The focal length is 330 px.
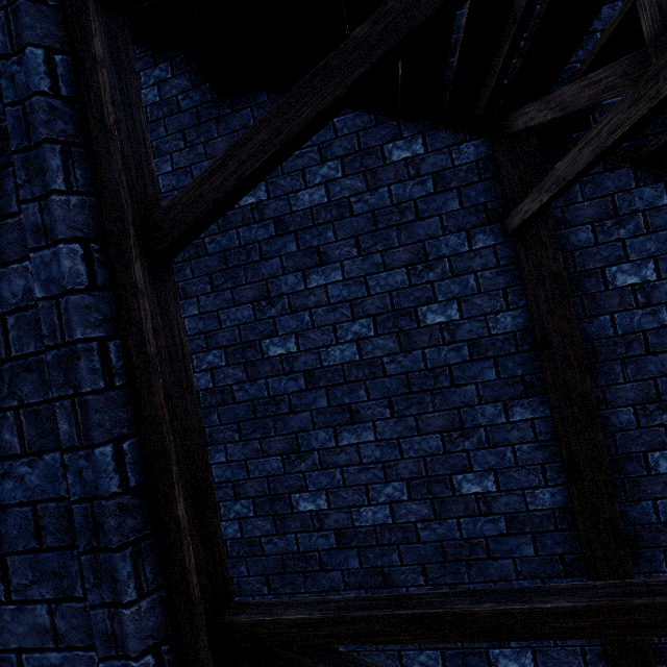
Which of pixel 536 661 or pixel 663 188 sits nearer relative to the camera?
pixel 663 188

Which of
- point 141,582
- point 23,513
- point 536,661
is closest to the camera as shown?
point 141,582

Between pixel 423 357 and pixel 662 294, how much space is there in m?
1.89

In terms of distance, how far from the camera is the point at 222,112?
331 cm

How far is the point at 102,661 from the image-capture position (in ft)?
3.89

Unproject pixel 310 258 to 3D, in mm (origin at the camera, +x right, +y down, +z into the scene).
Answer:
(-221, -703, 3148)

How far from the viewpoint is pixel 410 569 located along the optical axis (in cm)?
298

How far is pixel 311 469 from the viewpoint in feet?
10.3

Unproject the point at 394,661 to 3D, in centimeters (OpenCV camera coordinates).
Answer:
(55, 296, 301)

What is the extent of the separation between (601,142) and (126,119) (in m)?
2.01

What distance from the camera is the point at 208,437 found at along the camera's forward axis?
3.35 metres

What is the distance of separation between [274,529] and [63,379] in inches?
105

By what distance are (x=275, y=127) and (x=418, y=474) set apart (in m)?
2.84

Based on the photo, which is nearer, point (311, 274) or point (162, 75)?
point (311, 274)

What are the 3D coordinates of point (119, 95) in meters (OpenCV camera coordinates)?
(-0.86, -0.96, 1.34)

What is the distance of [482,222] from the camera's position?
9.39 ft

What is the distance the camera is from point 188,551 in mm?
1217

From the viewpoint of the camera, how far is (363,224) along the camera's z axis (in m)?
3.05

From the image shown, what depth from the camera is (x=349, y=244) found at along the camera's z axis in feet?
10.1

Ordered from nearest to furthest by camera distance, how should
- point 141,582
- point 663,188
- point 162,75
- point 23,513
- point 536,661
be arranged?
point 141,582 < point 23,513 < point 663,188 < point 536,661 < point 162,75

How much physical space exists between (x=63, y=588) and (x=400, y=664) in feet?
10.2

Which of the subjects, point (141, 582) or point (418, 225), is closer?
point (141, 582)

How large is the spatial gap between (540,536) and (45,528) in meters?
3.35
